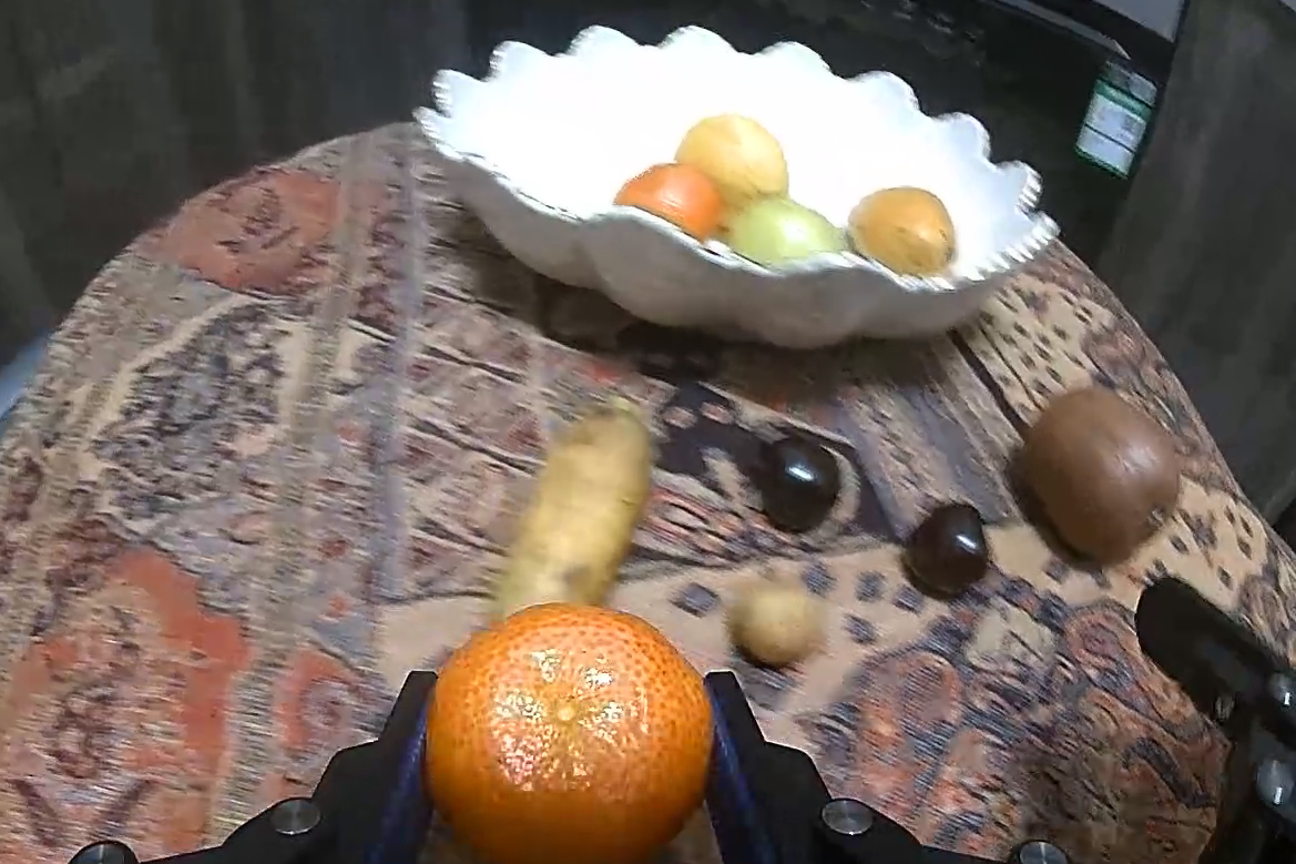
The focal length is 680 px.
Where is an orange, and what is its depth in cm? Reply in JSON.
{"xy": [568, 744], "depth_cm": 9.0}
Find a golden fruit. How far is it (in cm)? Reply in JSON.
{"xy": [900, 230], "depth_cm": 24.9}
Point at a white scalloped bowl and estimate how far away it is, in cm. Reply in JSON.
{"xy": [537, 144], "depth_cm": 31.4}
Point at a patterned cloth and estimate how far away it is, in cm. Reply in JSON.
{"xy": [247, 495], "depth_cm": 20.6}
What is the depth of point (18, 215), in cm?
29.6
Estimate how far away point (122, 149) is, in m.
0.345
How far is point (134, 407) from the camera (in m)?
0.230
